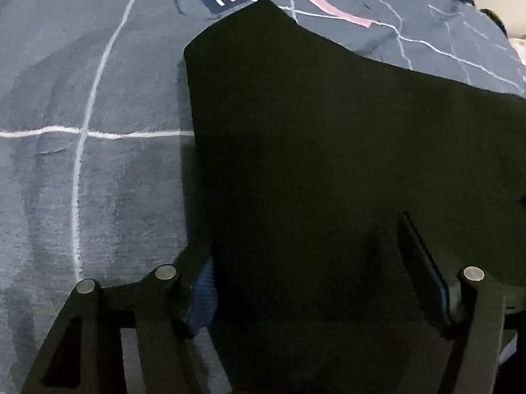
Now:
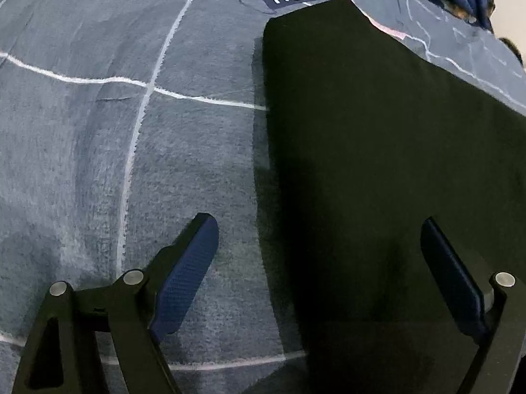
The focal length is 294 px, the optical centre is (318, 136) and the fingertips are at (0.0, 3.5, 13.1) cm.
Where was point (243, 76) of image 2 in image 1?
[180, 100]
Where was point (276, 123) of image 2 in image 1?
[212, 153]
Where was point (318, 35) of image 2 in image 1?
[241, 47]
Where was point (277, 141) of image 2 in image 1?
[216, 169]
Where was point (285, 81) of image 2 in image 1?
[217, 104]
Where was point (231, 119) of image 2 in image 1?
[170, 151]
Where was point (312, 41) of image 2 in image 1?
[236, 55]
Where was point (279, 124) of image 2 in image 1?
[213, 155]
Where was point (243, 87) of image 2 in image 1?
[181, 112]
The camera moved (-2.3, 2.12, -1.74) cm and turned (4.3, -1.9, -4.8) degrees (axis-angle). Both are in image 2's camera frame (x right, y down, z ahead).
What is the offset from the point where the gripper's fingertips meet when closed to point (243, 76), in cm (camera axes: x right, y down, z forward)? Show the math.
In image 1: (180, 100)
Lens distortion: too large to triangulate
Depth by eye ~ 16.1 cm
Right of the camera ~ -4.3 cm
Down from the camera ~ -3.5 cm
Offset = (right, down, depth) - fingertips = (-4.3, -3.5, 16.1) - (0.0, 3.5, 13.1) = (-4.3, -7.0, 3.0) cm
Between the fingers? no
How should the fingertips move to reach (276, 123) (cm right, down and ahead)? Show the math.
In image 1: (212, 153)
Lens distortion: too large to triangulate
Depth by eye ~ 13.8 cm
Right of the camera = (x - centre x) * depth / focal length = (276 - 318) * 13.8 / 294 = -2.0 cm
Down from the camera = (y - centre y) * depth / focal length = (123 - 136) * 13.8 / 294 = -0.6 cm
Offset = (right, down, depth) - fingertips = (-2.0, -0.6, 13.8) - (0.0, 3.5, 13.1) = (-2.0, -4.1, 0.7) cm
Between the fingers? no
